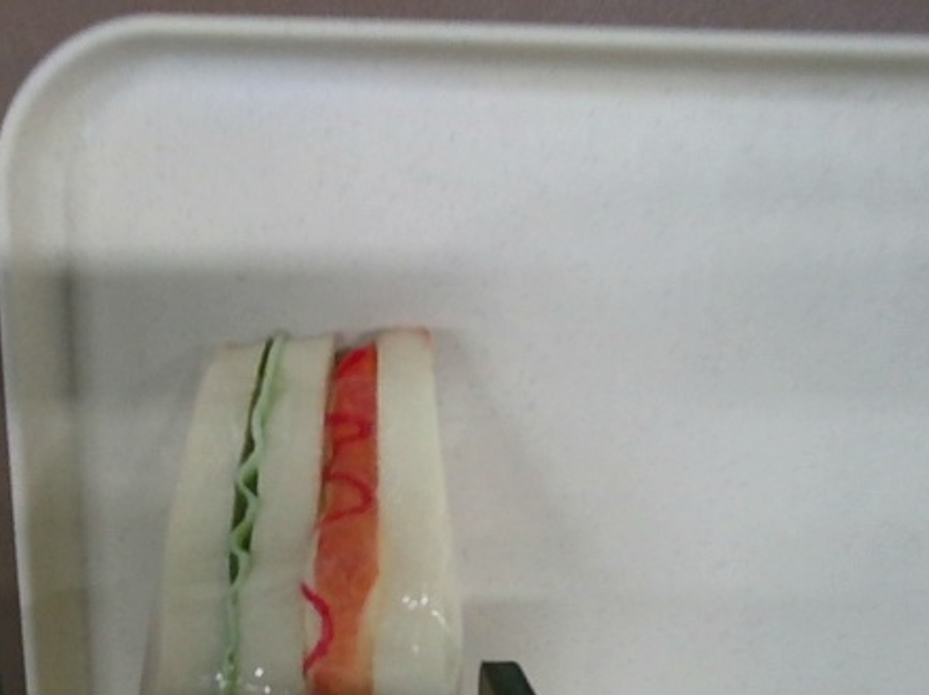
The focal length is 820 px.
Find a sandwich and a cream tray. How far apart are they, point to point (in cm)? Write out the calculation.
Sandwich: at (302, 533), depth: about 13.4 cm
Cream tray: at (679, 321), depth: about 17.5 cm
Offset in the image plane: about 8.8 cm
Depth offset = 17.5 - 13.4 = 4.1 cm
Straight-line distance = sqrt(offset in the image plane^2 + depth offset^2) = sqrt(8.8^2 + 4.1^2) = 9.7 cm
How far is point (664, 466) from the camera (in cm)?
18.2
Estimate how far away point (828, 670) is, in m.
0.191
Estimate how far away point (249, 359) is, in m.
0.172
